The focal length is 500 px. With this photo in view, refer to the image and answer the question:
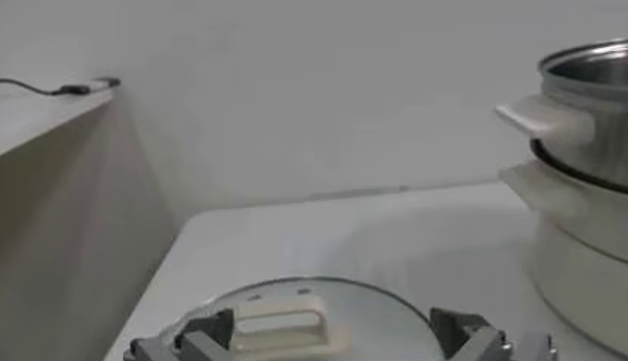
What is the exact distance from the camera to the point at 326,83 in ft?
2.390

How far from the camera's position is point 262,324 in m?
0.413

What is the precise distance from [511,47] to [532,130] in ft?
1.260

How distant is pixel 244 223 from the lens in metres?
0.727

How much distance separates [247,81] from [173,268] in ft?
0.951

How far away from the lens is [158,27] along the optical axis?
27.96 inches

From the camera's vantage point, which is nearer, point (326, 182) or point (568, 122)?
point (568, 122)

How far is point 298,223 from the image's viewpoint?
70.7cm

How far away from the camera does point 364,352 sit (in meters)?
0.439

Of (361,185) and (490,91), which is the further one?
(361,185)

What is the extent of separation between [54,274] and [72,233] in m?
0.092

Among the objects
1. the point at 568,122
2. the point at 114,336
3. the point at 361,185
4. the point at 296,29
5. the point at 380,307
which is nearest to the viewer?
the point at 568,122

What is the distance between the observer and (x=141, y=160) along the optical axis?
2.554 feet

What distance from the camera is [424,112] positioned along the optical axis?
0.738 metres

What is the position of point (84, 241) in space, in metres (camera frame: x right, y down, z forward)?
(-0.390, 0.104, 0.827)

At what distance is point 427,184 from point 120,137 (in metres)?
0.484

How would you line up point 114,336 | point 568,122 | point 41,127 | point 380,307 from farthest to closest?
point 114,336 > point 41,127 > point 380,307 > point 568,122

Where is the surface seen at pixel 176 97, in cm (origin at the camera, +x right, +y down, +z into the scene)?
(-20.7, -12.4, 74.4)

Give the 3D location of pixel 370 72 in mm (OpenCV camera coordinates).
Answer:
(81, -154, 721)

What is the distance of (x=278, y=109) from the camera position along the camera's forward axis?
745 millimetres

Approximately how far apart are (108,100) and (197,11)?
0.597ft

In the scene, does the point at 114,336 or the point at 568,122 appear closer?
the point at 568,122

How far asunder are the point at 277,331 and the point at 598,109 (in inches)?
11.71
